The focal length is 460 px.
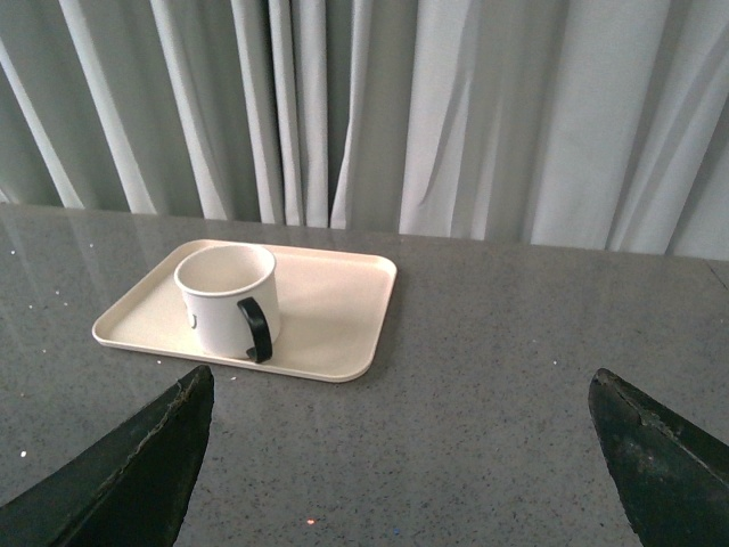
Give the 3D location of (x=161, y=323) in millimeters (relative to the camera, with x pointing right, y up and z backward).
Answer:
(-227, -49, -503)

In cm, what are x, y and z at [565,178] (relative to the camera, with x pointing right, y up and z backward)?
(25.7, 12.9, -57.9)

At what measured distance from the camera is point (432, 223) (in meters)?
0.66

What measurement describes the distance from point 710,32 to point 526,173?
0.23 m

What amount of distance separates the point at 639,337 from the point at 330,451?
34.6 centimetres

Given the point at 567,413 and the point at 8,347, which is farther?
the point at 8,347

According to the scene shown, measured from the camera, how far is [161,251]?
2.132 feet

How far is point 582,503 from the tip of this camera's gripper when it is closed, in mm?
300

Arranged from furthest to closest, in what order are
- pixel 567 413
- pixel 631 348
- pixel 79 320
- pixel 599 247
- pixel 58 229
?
1. pixel 58 229
2. pixel 599 247
3. pixel 79 320
4. pixel 631 348
5. pixel 567 413

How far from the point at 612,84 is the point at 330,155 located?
0.36 metres

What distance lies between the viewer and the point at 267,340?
0.41 meters

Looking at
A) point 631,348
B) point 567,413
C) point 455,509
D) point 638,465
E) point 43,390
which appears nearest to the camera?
point 638,465

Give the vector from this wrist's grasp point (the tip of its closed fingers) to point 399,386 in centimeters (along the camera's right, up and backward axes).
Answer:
(2.4, -7.7, -32.0)

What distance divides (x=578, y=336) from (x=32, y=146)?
89.2 centimetres

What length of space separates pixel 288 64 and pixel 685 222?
554mm

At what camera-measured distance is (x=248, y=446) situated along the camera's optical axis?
367 mm

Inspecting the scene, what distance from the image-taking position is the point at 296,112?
2.010 feet

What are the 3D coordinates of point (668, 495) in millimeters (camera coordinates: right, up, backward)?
(52, -37, -77)

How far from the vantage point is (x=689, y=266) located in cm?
60.2

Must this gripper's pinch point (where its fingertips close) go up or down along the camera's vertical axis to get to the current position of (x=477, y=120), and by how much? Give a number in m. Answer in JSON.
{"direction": "up", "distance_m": 0.217}

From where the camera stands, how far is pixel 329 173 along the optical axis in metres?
0.66

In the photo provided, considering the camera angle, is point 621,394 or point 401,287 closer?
point 621,394

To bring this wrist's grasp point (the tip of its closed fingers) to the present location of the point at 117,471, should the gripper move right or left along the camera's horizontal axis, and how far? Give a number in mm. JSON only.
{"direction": "left", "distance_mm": 45}

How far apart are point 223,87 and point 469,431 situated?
55.5cm

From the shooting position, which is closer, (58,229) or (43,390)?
(43,390)

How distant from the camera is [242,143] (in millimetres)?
678

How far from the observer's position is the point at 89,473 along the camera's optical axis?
0.07 meters
